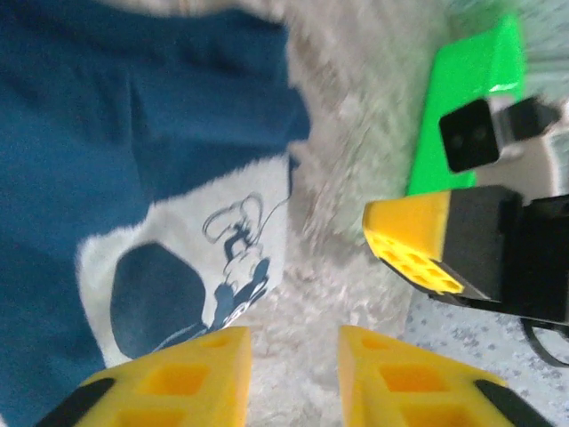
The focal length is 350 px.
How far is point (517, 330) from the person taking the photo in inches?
24.80

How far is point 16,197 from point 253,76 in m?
0.155

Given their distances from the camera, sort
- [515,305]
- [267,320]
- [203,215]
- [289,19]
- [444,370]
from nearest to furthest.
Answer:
[444,370] < [515,305] < [203,215] < [289,19] < [267,320]

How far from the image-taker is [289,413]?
417 mm

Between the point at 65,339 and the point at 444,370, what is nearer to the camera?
the point at 444,370

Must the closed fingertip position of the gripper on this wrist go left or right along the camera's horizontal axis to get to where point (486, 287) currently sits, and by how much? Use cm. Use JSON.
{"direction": "right", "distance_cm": 9.5}

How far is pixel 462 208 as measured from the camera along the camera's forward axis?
16.6 cm

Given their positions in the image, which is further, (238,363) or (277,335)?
(277,335)

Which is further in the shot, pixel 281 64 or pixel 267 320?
pixel 267 320

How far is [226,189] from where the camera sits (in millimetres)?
228

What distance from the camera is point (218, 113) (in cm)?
18.7

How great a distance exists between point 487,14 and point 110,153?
62.8 centimetres

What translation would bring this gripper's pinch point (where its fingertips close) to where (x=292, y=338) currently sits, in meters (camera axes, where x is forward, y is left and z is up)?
(0.298, -0.003, -0.105)

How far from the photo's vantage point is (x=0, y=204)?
141 mm

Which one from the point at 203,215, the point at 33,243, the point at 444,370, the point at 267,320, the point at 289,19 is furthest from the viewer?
the point at 267,320

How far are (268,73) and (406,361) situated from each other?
22.1cm

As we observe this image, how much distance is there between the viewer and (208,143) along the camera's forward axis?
21.5 centimetres

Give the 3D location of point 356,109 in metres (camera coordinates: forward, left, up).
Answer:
(0.403, -0.079, 0.121)

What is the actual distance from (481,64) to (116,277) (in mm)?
513

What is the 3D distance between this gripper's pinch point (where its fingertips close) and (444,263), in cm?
9.8

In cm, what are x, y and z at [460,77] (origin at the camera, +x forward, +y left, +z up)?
(49.3, -24.6, 19.4)

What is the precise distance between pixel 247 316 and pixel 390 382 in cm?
26.9

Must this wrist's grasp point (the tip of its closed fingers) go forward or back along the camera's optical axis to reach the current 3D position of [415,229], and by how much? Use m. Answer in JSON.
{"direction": "forward", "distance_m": 0.073}

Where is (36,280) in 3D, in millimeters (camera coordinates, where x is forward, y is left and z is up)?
(153, 112, -30)

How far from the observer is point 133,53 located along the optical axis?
191mm

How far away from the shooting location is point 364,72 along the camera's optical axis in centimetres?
40.2
